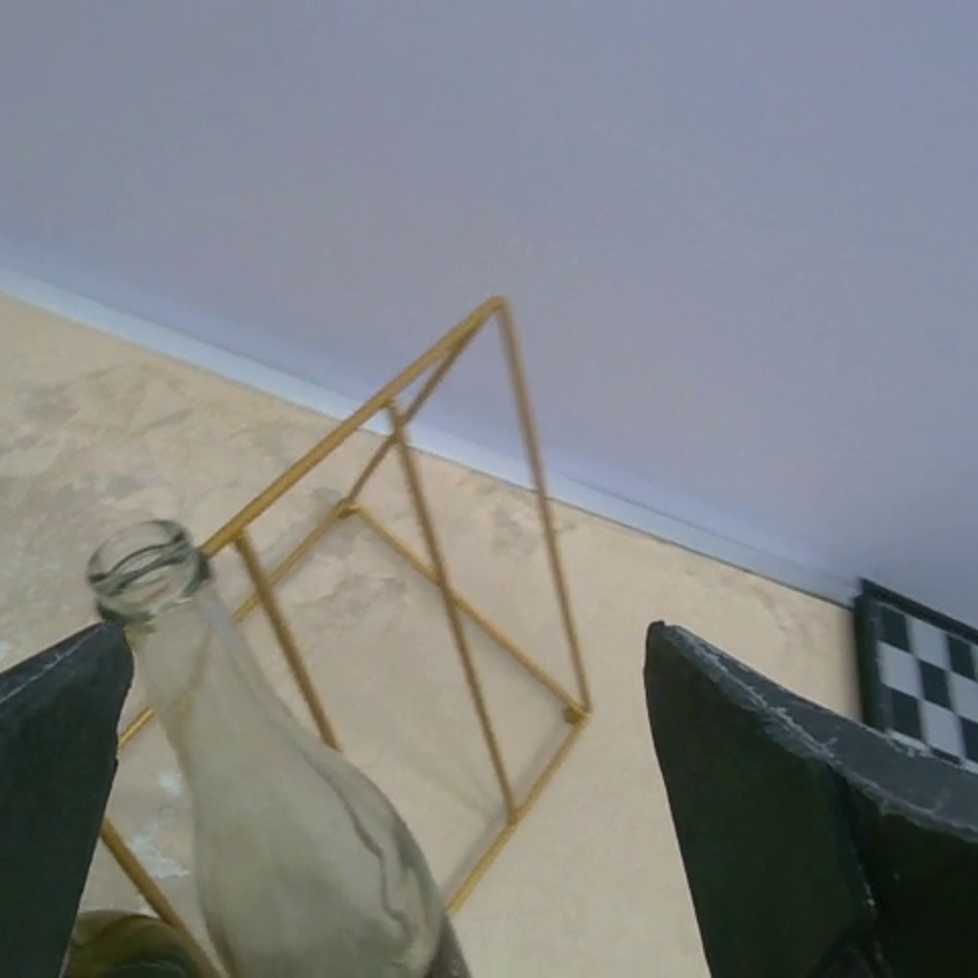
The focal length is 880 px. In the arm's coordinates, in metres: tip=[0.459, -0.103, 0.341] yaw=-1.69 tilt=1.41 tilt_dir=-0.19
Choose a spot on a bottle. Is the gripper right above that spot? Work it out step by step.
Bottle: pixel (320, 901)
Where the gripper would land: (203, 816)
Gap right in the image ≈ 0.047 m
Gap up in the image ≈ -0.020 m
Image right, in the arm's axes = (cos(yaw), sin(yaw)) = (cos(-1.69), sin(-1.69)) = (-0.119, -0.993)
Image up, in the arm's axes = (-sin(yaw), cos(yaw)) = (0.993, -0.119)
Move = gap right * image right + gap up * image up = 0.047 * (-0.119, -0.993) + (-0.020) * (0.993, -0.119) = (-0.025, -0.044) m
Target = tip + move = (0.459, -0.103) + (-0.025, -0.044) = (0.434, -0.147) m
Distance to move = sqrt((-0.025)^2 + (-0.044)^2) = 0.051 m
Lined up (within 0.02 m)? 0.051 >= 0.02, so no
